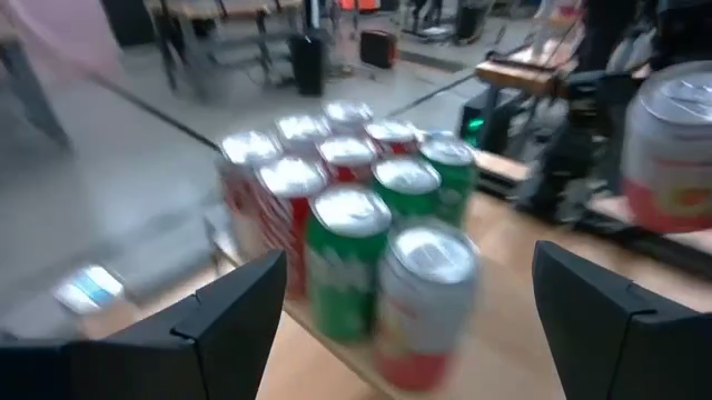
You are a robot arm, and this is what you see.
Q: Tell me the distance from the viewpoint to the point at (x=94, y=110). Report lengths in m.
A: approx. 3.179 m
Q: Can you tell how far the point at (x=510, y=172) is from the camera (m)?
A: approx. 0.860 m
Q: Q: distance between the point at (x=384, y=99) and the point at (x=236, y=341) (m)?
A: approx. 3.775 m
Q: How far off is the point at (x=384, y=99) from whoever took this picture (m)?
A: approx. 3.678 m
